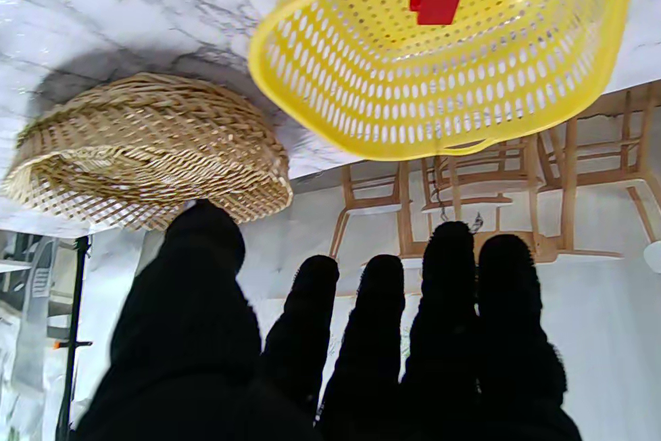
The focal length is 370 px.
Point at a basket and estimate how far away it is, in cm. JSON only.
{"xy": [408, 90], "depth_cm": 27.2}
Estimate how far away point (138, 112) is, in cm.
26.3
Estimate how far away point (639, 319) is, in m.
0.534
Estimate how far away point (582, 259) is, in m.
0.587
